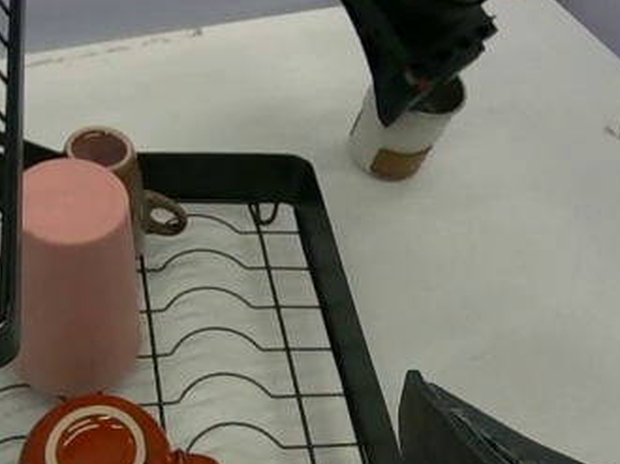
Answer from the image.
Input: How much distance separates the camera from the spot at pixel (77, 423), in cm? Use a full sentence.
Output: The range from the camera to the spot at pixel (77, 423) is 35.8 centimeters.
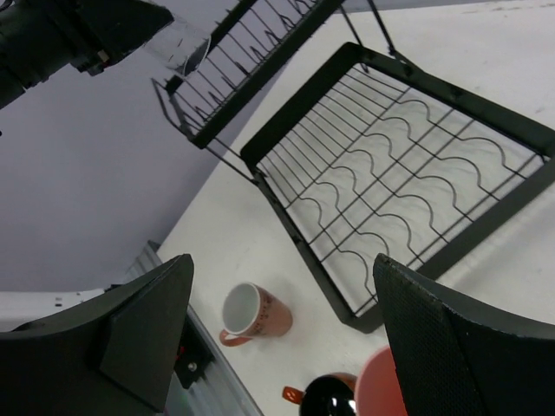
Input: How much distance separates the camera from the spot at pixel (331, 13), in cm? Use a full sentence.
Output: The range from the camera to the spot at pixel (331, 13) is 34.5 centimeters.
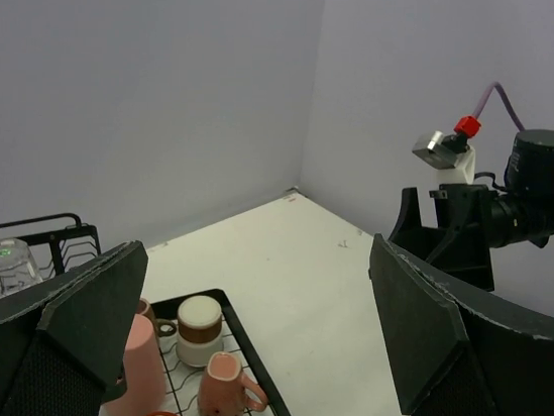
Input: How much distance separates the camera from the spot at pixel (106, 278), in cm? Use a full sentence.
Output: The range from the camera to the spot at pixel (106, 278) is 11.8 centimeters.
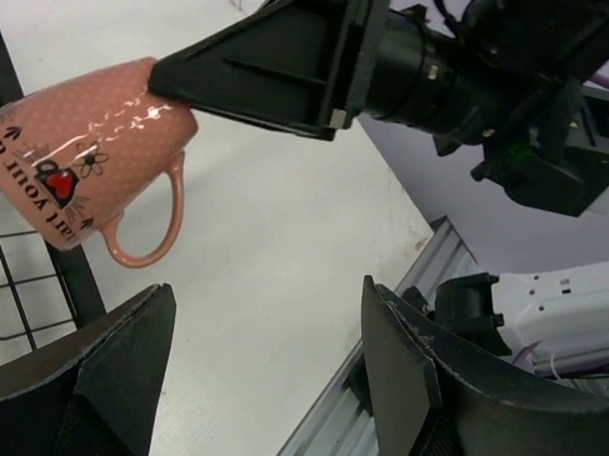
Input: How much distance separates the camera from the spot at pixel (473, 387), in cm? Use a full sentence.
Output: The range from the camera to the spot at pixel (473, 387) is 6.8 centimeters.
